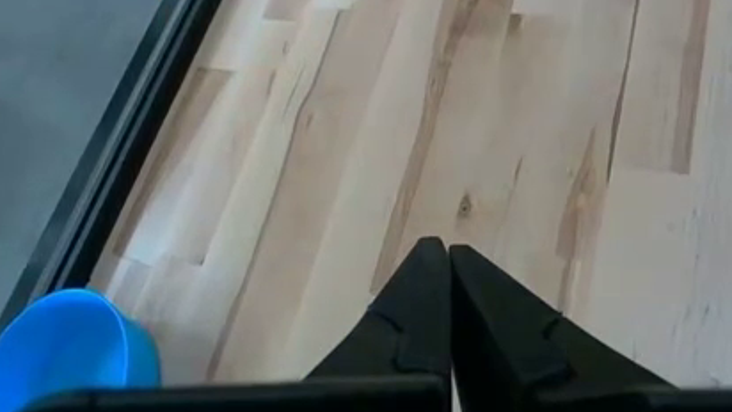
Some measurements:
Prompt: Less than 26cm between the lens and the spot at (214, 370)? Answer yes or no.
Response: No.

Prompt: Compute the norm of the vector from the spot at (505, 70) to the spot at (214, 370).
Response: 28.6cm.

Prompt: which is deeper the spot at (411, 34) or the spot at (114, 73)
Response: The spot at (114, 73).

Prompt: Identify whichever of the spot at (11, 290) and the spot at (521, 15) lies farther from the camera.
Response: The spot at (11, 290).

